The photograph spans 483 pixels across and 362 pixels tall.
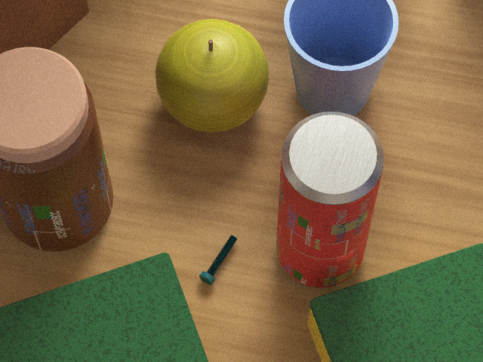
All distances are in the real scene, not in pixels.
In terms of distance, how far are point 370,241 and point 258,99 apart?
0.109 metres

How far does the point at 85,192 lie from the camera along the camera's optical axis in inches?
30.26

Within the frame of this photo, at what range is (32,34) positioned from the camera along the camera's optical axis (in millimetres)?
854

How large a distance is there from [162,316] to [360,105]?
0.618 ft

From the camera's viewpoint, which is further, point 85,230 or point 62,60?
point 85,230

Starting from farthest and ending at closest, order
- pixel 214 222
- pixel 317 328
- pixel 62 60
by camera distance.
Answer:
pixel 214 222, pixel 317 328, pixel 62 60

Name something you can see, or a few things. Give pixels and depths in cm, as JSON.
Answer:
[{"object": "cup", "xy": [339, 45], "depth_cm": 86.6}, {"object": "can", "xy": [327, 197], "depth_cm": 69.8}]

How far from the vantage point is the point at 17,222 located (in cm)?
79.2

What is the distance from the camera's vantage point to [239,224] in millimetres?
835

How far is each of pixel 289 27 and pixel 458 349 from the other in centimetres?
20.7

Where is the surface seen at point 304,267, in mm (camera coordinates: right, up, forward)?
(36, -50, 789)

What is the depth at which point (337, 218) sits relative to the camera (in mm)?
716

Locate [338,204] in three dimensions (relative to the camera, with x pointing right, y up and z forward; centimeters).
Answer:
(4.9, -1.2, 70.0)

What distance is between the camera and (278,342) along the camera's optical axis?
804 mm

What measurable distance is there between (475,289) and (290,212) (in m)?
0.122

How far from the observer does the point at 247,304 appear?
814 millimetres

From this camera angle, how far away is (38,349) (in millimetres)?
764

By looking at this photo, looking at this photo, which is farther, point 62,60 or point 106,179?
point 106,179
